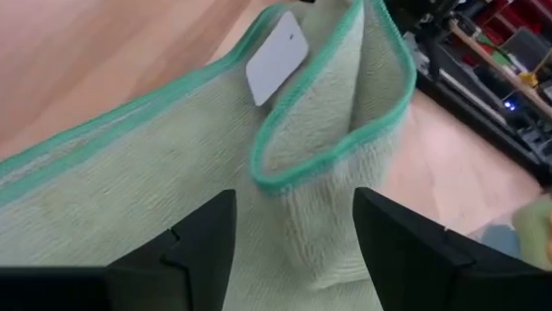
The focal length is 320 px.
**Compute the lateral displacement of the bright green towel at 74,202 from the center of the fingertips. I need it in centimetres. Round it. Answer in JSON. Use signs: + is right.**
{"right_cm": -9}

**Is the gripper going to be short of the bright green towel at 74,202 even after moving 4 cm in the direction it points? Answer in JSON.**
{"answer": false}

